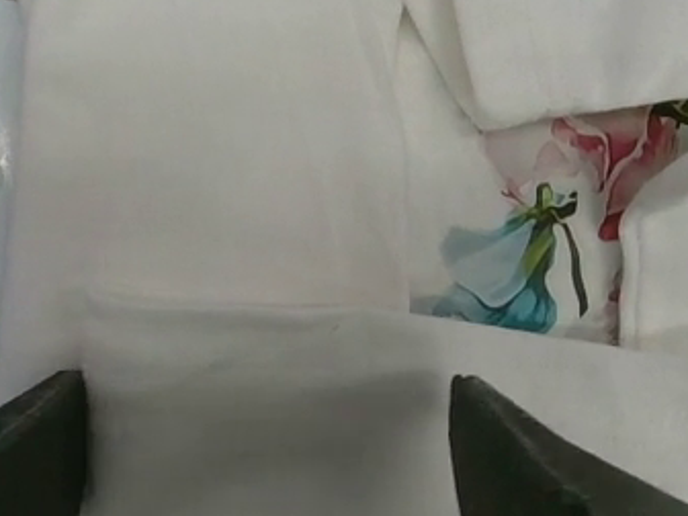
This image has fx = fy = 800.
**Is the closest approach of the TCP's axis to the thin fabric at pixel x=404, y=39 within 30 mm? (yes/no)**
No

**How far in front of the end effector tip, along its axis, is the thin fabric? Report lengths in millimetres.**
70

